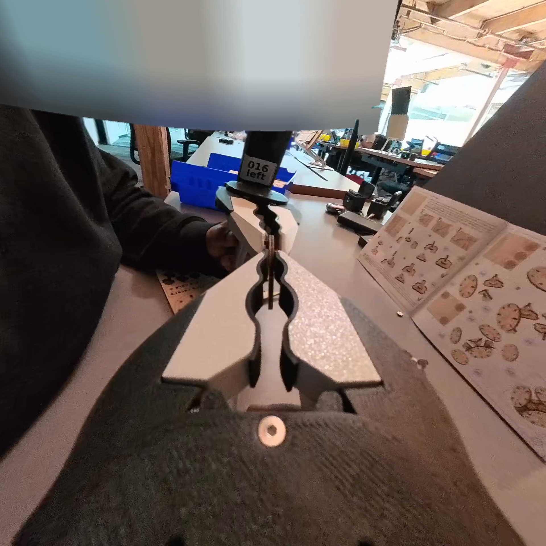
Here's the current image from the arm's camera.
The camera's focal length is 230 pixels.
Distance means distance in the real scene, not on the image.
From the spot at pixel (499, 74) to the spot at pixel (321, 165) it is 259 inches.
The spot at pixel (487, 13) appears at a camera distance of 173 inches.
In this photo, of the spot at pixel (386, 395) and the spot at pixel (321, 165), the one closer to the camera is the spot at pixel (386, 395).
The camera is separated from the spot at pixel (499, 74) by 187 inches.
The estimated depth of the spot at pixel (532, 372) from the camera is 9 inches.
Measured from the camera, the spot at pixel (229, 278) is 4 inches away.
The spot at pixel (530, 300) is at a depth of 10 inches.
